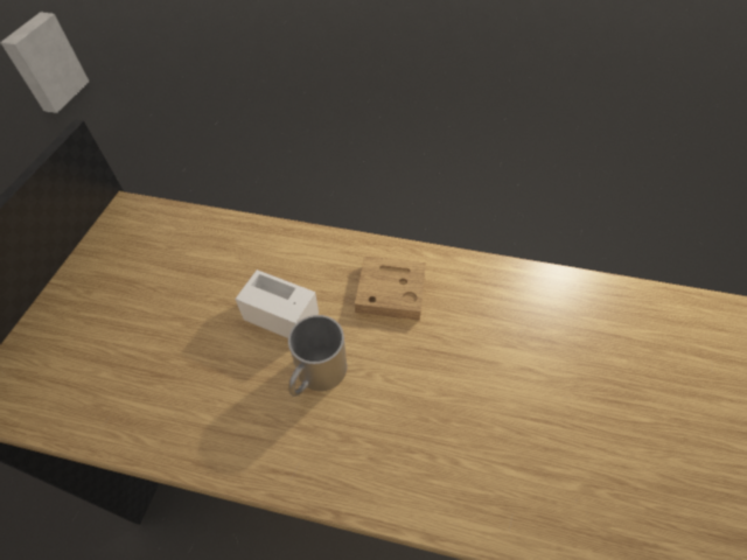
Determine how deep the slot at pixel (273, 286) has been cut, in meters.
approximately 0.031 metres
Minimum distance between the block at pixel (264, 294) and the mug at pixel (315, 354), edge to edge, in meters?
approximately 0.019 metres
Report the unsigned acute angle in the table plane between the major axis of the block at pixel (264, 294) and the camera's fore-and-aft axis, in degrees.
approximately 65°
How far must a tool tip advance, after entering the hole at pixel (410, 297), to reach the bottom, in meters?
approximately 0.006 metres
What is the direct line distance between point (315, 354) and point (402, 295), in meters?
approximately 0.181 metres
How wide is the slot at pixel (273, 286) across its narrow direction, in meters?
approximately 0.027 metres
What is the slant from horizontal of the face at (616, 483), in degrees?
approximately 0°
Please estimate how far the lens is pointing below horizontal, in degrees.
approximately 54°
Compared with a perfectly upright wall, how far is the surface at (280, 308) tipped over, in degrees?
approximately 89°
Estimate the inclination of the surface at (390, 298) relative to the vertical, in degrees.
approximately 90°
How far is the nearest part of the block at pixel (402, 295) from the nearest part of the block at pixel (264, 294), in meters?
approximately 0.065 metres
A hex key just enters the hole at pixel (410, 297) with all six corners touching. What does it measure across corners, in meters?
approximately 0.026 metres
